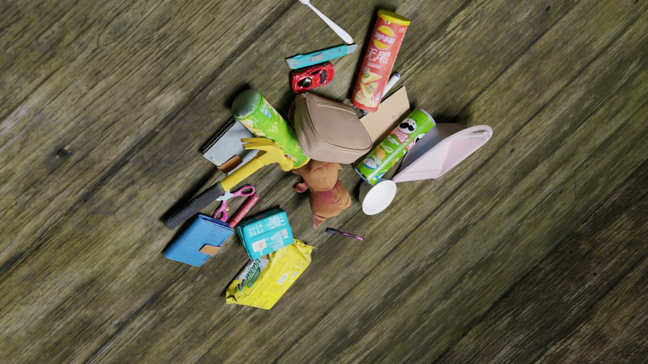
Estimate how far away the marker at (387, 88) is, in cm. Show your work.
Edge pixels: (399, 73), (362, 114)
Real size parallel to the image plane ≈ 13.6 cm
Size in the image = √((399 − 362)² + (114 − 73)²) = 55 px
Focal length ≈ 460 px
Distance from the camera = focal length × real size ÷ size in the image = 460 × 13.6 ÷ 55 = 113.7 cm
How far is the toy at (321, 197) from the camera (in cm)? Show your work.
Edge pixels: (309, 161), (337, 215)
Real size parallel to the image plane ≈ 15.0 cm
Size in the image = √((337 − 309)² + (215 − 161)²) = 61 px
Distance from the camera = focal length × real size ÷ size in the image = 460 × 15.0 ÷ 61 = 113.1 cm
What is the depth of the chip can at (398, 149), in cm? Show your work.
Edge pixels: (361, 178), (428, 113)
Real size parallel to the image plane ≈ 24.5 cm
Size in the image = √((428 − 361)² + (178 − 113)²) = 93 px
Distance from the camera = focal length × real size ÷ size in the image = 460 × 24.5 ÷ 93 = 121.2 cm
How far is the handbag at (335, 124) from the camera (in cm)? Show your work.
Edge pixels: (293, 128), (365, 128)
Real size parallel to the image plane ≈ 15.7 cm
Size in the image = 365 − 293 = 72 px
Distance from the camera = focal length × real size ÷ size in the image = 460 × 15.7 ÷ 72 = 100.3 cm
